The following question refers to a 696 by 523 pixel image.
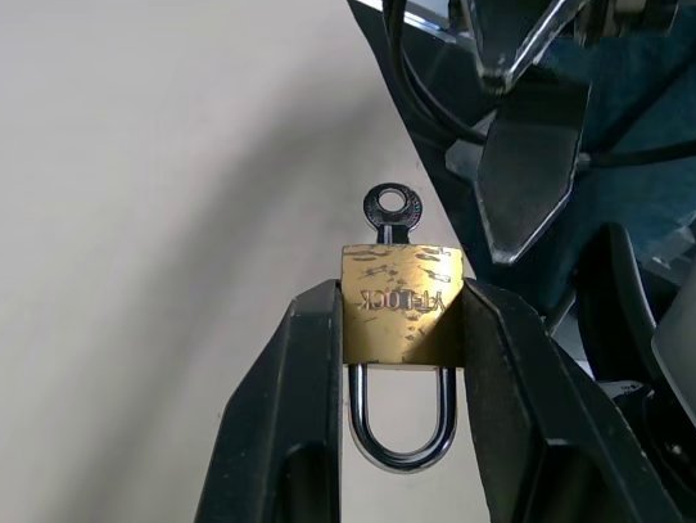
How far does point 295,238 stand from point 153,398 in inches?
4.53

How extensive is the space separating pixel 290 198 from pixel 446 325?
215 mm

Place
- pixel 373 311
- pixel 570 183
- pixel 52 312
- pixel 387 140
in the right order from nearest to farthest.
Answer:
pixel 373 311, pixel 570 183, pixel 52 312, pixel 387 140

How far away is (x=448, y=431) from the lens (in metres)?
0.092

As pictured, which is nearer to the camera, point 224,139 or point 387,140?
point 224,139

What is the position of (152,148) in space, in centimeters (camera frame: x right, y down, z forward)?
(-10.5, -6.1, 27.4)

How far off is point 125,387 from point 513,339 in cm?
16.5

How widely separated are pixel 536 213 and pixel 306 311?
7.7 cm

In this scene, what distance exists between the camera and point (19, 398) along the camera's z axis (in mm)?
174

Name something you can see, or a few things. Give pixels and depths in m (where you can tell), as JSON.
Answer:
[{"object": "brass padlock", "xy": [401, 321], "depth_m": 0.089}, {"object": "silver shackle", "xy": [401, 434]}, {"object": "key", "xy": [392, 207], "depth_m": 0.110}]

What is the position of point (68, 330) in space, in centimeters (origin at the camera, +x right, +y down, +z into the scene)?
(-10.8, 2.7, 19.6)

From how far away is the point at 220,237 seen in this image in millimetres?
256

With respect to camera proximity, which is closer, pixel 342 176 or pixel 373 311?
pixel 373 311

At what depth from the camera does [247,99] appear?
33.5cm

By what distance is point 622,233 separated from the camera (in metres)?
0.496

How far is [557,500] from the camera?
2.40 inches

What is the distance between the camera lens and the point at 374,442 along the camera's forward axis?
3.85 inches

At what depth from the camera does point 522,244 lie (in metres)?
0.130
